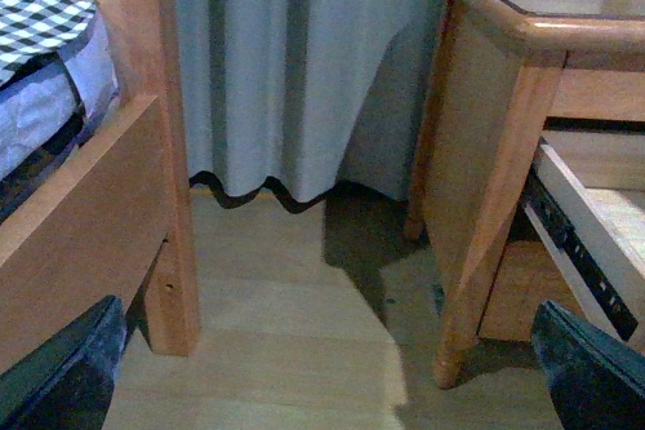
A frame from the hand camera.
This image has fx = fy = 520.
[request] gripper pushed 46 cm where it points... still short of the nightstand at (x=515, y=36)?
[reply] no
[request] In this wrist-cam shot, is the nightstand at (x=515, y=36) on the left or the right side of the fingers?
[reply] right
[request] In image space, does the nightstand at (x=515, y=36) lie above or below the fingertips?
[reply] above
